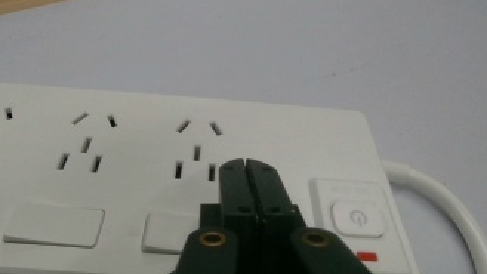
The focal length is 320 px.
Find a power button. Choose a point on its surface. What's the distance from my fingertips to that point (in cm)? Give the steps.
Where the fingertips would meet: at (239, 191), depth ≈ 11.4 cm
Power button: at (358, 218), depth ≈ 11.1 cm
Forward = object depth - fingertip depth = 11.1 - 11.4 = -0.3 cm
Right of the fingertips ≈ 4.2 cm
Down from the fingertips ≈ 0.9 cm
Distance = √(forward² + right² + down²) = √((-0.3)² + 4.2² + 0.9²) = 4.3 cm
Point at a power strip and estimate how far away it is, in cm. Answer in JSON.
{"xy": [58, 179], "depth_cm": 11.7}
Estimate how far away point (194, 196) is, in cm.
11.6
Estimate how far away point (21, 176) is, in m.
0.116
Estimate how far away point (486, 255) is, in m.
0.128
